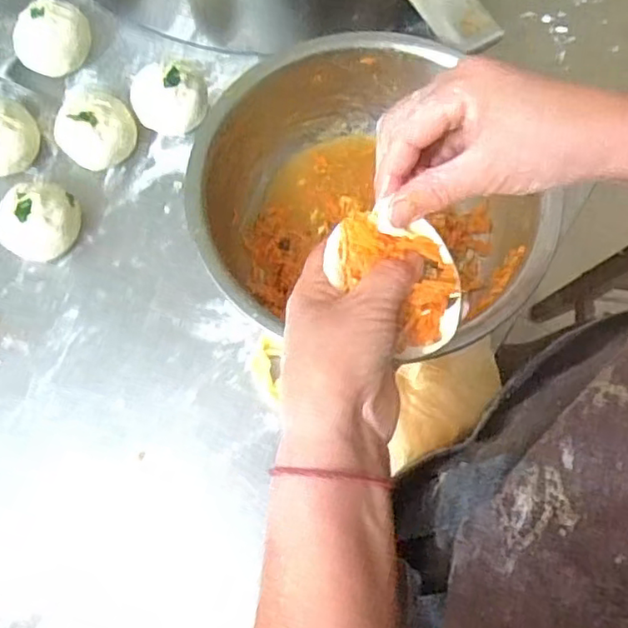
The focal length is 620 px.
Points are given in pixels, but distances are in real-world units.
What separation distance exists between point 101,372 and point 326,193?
0.23 m

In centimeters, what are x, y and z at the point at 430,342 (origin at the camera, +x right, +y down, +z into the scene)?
(6.2, 1.5, 33.2)

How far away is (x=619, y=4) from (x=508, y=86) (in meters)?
0.39

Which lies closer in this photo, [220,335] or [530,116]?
[530,116]

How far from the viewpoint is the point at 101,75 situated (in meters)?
0.54

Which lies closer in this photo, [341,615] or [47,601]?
[341,615]

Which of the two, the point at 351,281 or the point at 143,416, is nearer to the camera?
the point at 351,281

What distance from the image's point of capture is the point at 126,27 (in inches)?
21.59

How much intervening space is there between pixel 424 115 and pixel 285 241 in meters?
0.20

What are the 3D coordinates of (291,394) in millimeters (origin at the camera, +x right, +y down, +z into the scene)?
(-10, 36, 277)

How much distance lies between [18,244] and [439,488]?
351 millimetres

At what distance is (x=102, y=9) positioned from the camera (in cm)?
55.8

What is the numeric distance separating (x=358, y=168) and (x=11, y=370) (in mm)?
316

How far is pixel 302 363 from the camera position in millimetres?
286

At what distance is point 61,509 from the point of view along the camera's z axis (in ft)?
1.49

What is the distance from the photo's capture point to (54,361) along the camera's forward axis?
474 mm

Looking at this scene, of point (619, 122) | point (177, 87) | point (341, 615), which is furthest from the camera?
point (177, 87)

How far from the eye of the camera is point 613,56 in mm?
564

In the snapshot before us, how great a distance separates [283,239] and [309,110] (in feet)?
0.34

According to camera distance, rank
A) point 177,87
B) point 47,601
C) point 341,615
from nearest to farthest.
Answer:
point 341,615 → point 47,601 → point 177,87

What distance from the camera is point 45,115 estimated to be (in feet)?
1.71

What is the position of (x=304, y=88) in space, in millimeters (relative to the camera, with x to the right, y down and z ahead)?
(-7, -172, 474)

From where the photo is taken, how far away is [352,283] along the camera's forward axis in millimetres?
330
